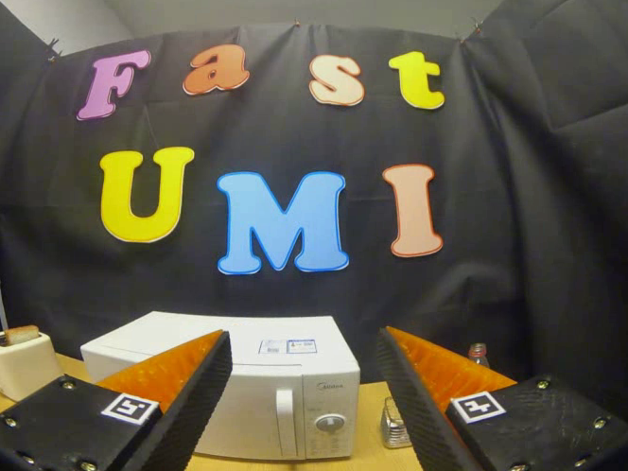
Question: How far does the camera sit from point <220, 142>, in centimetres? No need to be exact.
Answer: 81

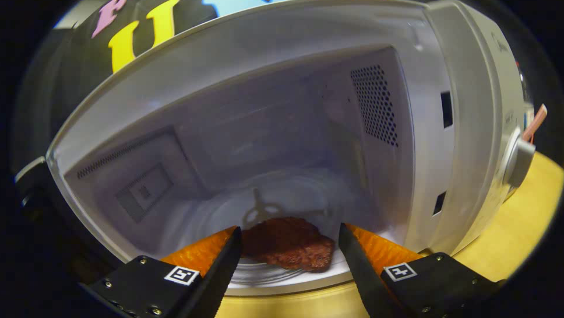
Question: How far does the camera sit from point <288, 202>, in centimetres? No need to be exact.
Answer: 22

